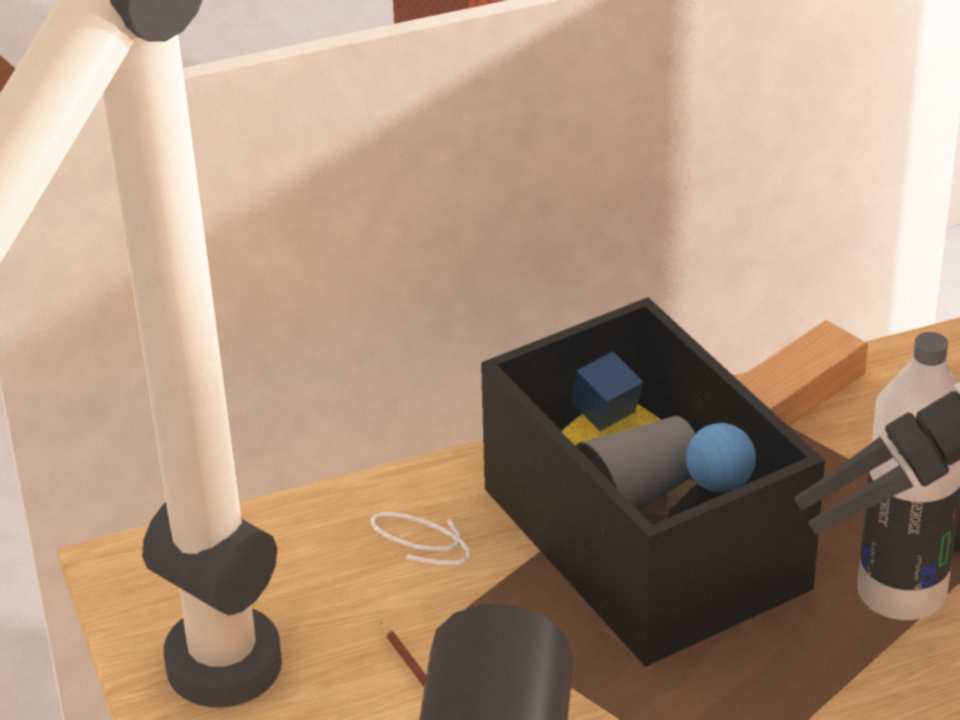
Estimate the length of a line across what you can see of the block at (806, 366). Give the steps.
Real size ≈ 7.2 cm
Endpoints: (790, 343), (828, 398)
Apparent size = √((828 − 790)² + (398 − 343)²) = 67 px
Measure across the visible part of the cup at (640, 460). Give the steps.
Real size ≈ 7.4 cm
Endpoints: (632, 428), (652, 501)
Apparent size = √((652 − 632)² + (501 − 428)²) = 76 px
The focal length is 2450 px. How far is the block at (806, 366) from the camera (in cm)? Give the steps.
Distance from the camera = focal length × real size / apparent size = 2450 × 7.2 / 67 = 263.3 cm
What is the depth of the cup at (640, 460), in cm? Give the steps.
Distance from the camera = focal length × real size / apparent size = 2450 × 7.4 / 76 = 238.6 cm
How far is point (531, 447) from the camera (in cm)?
239.7
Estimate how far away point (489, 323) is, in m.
2.745
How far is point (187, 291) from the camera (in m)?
2.028
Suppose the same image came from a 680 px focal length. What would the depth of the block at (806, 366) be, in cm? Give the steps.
Distance from the camera = focal length × real size / apparent size = 680 × 7.2 / 67 = 73.1 cm
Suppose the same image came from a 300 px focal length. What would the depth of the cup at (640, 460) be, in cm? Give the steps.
Distance from the camera = focal length × real size / apparent size = 300 × 7.4 / 76 = 29.2 cm
